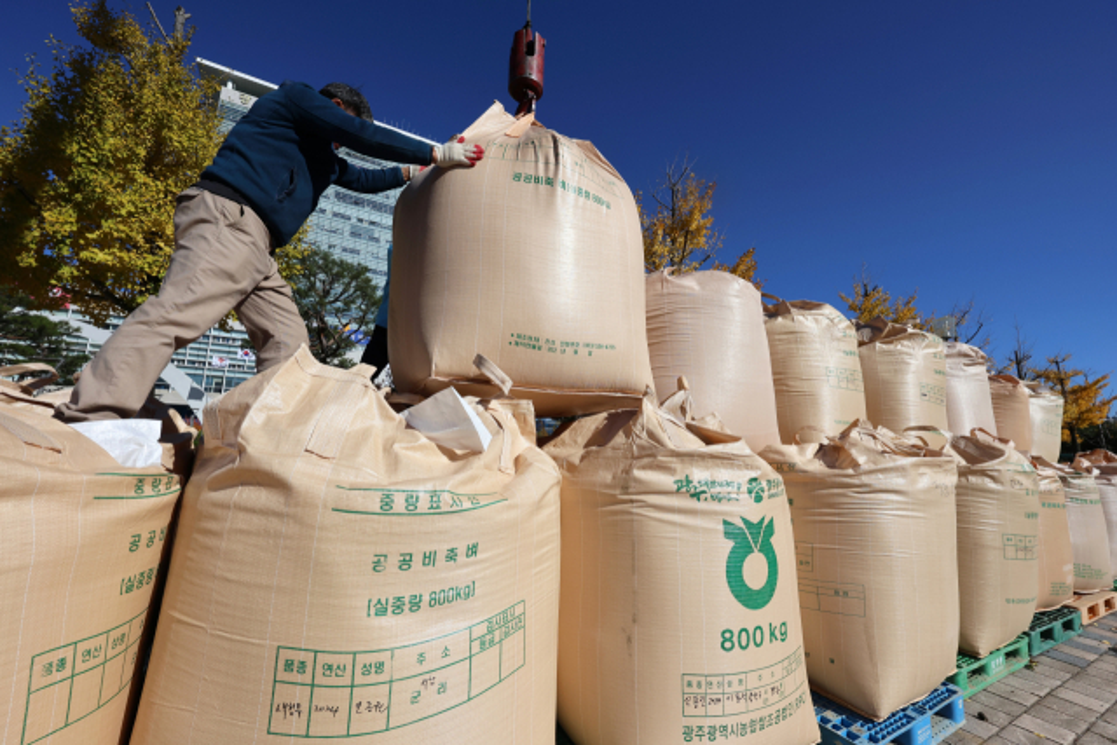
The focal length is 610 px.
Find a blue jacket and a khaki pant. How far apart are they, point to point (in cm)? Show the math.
Blue jacket: at (304, 156), depth: about 239.1 cm
Khaki pant: at (194, 307), depth: about 193.5 cm
Offset across the image: about 66.4 cm
Depth offset = 239.1 - 193.5 = 45.6 cm
Distance = sqrt(offset across the image^2 + depth offset^2) = sqrt(66.4^2 + 45.6^2) = 80.6 cm
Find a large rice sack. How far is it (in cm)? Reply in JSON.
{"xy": [520, 274], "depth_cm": 212.1}
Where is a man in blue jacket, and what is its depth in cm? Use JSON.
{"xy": [250, 236], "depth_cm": 212.1}
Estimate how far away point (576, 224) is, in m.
2.235
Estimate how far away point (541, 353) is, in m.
2.121
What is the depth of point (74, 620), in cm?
131.7
